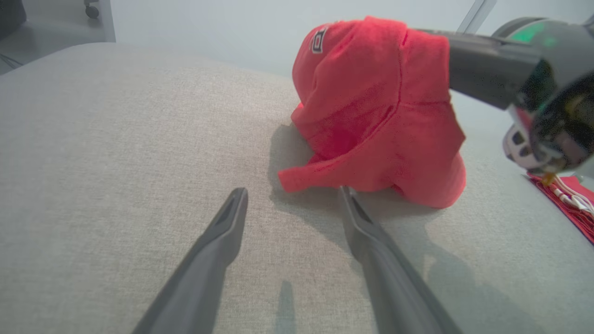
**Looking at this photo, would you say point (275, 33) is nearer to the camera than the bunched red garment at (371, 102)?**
nope

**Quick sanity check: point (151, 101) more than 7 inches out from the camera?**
yep

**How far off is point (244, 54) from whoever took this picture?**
~0.642 meters

